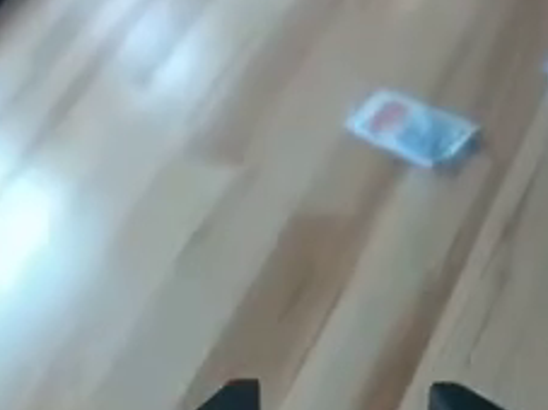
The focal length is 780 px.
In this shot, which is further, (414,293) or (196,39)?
(196,39)

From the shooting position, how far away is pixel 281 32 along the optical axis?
0.467 metres

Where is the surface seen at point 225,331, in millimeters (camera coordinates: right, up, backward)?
(-21, -55, -337)

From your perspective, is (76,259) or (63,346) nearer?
(63,346)

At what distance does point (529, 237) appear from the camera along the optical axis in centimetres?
32.1

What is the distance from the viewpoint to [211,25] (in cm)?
49.5

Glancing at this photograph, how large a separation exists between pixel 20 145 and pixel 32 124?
0.018 metres

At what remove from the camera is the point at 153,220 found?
398 millimetres

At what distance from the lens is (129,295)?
0.369 meters

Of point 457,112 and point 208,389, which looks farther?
point 457,112

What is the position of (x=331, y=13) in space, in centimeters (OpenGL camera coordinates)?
(3.4, 10.9, -46.4)

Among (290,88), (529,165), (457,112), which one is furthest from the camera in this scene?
(290,88)

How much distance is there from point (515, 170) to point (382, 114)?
0.077 m

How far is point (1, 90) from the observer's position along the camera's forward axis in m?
0.524

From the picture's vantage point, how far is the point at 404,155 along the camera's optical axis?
0.372 m

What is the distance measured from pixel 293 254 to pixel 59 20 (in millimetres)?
297

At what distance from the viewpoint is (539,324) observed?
0.293 meters

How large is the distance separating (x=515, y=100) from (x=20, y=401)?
0.883 feet

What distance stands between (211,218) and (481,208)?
0.425 feet

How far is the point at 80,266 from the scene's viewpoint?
0.392 m

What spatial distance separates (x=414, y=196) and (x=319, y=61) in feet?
0.393

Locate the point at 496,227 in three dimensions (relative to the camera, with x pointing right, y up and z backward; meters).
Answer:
(0.094, -0.010, -0.329)

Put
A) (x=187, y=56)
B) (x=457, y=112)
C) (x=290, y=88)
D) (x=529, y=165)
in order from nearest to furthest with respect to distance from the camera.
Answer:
(x=529, y=165) < (x=457, y=112) < (x=290, y=88) < (x=187, y=56)
